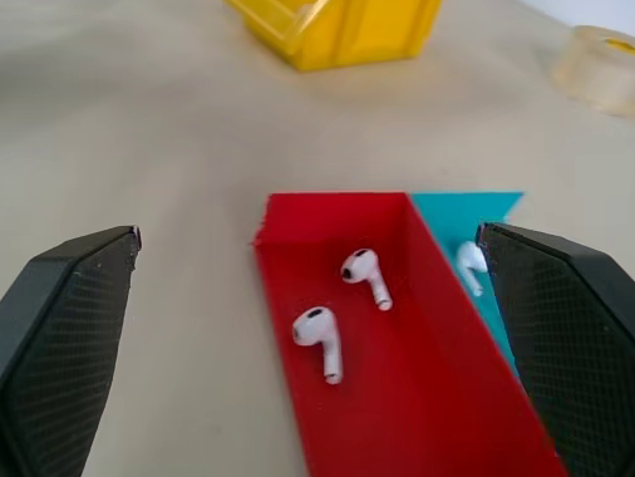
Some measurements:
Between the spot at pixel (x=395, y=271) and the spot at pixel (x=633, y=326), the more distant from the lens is the spot at pixel (x=395, y=271).
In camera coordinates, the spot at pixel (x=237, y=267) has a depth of 26.3 centimetres.
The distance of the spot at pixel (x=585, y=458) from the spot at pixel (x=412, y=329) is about 18.0 centimetres.
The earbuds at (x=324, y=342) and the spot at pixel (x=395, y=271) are 6.8 centimetres apart.
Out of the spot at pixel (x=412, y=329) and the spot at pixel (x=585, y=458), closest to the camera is the spot at pixel (x=585, y=458).
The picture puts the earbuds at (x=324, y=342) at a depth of 22.8 centimetres.
